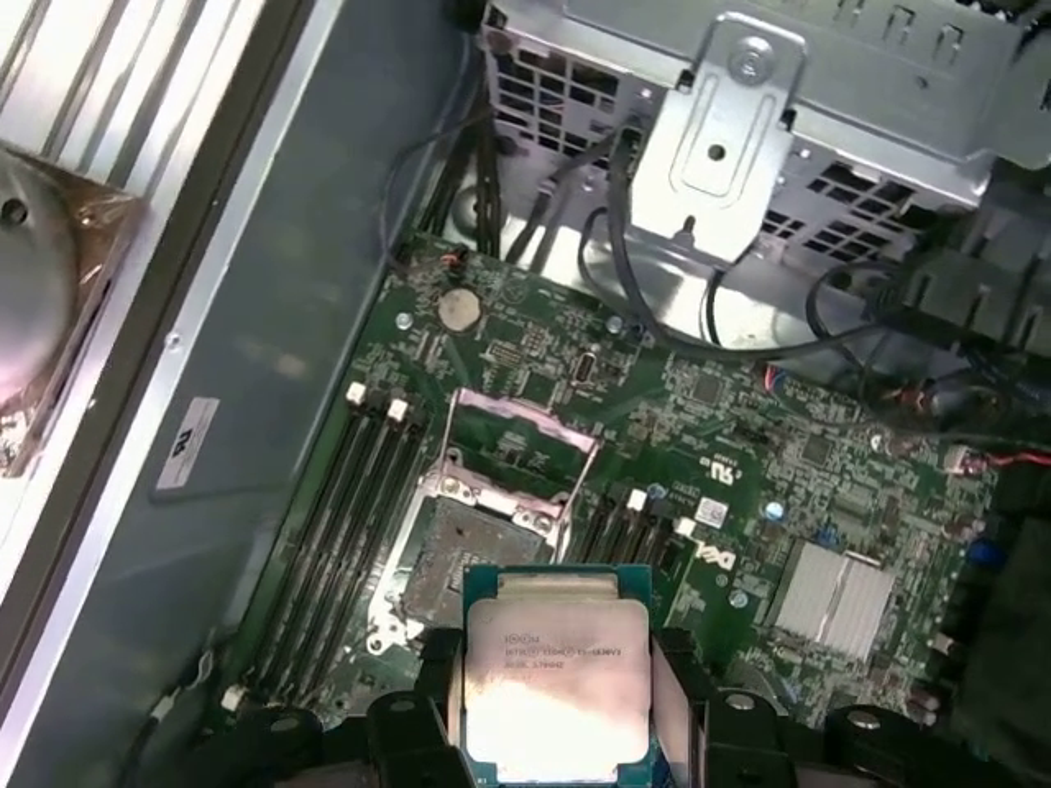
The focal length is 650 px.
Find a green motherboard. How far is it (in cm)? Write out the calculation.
Location: (716, 475)
Edges: (313, 451), (908, 687)
Apparent size = √((908 − 313)² + (687 − 451)²) = 640 px
Physical size ≈ 29.7 cm
Distance = focal length × physical size / apparent size = 650 × 29.7 / 640 = 30.2 cm
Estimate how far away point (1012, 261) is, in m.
0.234
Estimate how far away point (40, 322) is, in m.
0.316
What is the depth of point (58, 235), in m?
0.320
